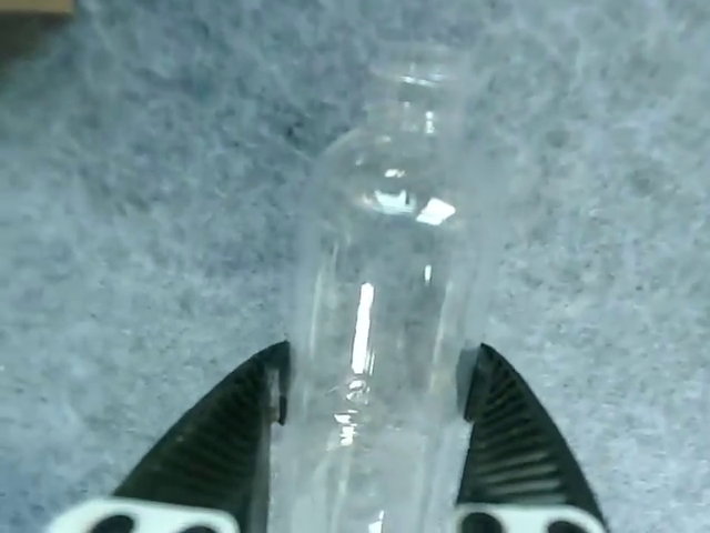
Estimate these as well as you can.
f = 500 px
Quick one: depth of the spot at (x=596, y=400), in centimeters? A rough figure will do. I'd estimate 14 cm.
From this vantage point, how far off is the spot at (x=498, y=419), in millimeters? Roughly 97 mm from the viewpoint.
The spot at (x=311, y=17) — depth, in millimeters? I'd say 103 mm.
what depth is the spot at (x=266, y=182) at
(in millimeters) Roughly 119 mm from the viewpoint.
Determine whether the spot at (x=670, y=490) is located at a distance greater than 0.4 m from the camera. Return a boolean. False
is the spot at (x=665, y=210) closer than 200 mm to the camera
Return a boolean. True
